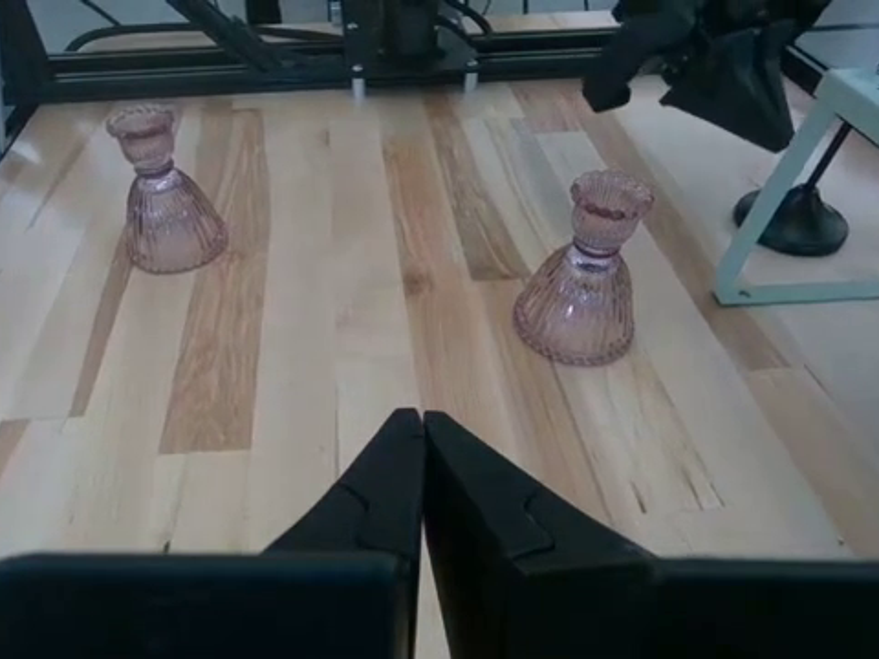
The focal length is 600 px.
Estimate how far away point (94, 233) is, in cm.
42.2
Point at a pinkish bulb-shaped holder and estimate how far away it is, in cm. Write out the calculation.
Position in the image: (574, 304)
Opposite edges: (567, 364), (595, 172)
Size in pixels = sqrt((595 - 567)**2 + (364 - 172)**2) = 194 px
Physical size ~ 10.3 cm
Depth = focal length * physical size / size in pixels = 600 * 10.3 / 194 = 31.9 cm
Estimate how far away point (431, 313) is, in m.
0.358
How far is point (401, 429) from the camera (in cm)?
9.5
